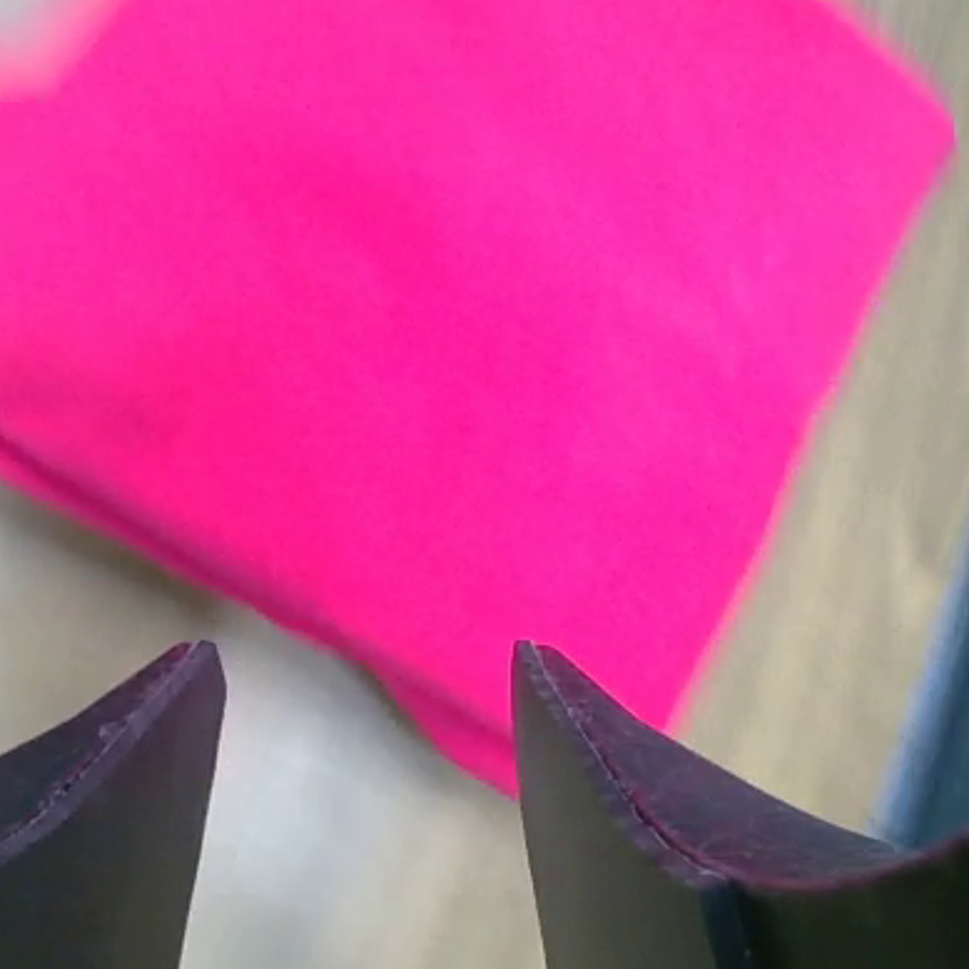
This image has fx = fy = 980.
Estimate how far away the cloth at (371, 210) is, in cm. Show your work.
True size ~ 20.6 cm
Edges: (53, 13), (787, 469)
Size in the image = sqrt((787 - 53)**2 + (469 - 13)**2) = 864 px
Distance from the camera = focal length * true size / size in the image = 980 * 20.6 / 864 = 23.4 cm
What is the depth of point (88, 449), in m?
0.203
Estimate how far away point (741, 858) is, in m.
0.067
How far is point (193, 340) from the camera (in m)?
0.210
